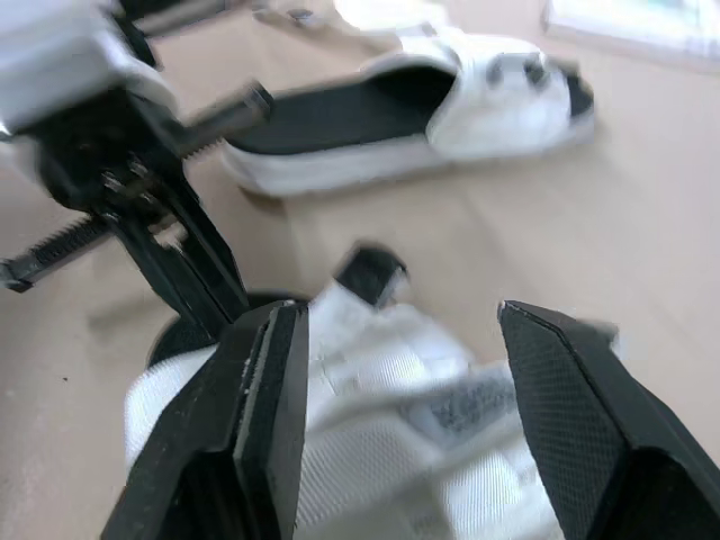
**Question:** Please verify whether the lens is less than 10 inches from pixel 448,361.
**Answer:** Yes

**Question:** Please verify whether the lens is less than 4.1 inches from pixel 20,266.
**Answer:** No

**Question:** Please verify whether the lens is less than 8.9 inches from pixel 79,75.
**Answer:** Yes

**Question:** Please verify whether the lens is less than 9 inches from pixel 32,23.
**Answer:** Yes

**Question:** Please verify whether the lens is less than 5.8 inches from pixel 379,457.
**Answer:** Yes

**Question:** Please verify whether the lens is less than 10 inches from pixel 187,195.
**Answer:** Yes

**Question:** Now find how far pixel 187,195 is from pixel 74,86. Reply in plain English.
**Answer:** I'd say 2.1 inches.

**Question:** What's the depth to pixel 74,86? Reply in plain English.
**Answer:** Around 4.6 inches.

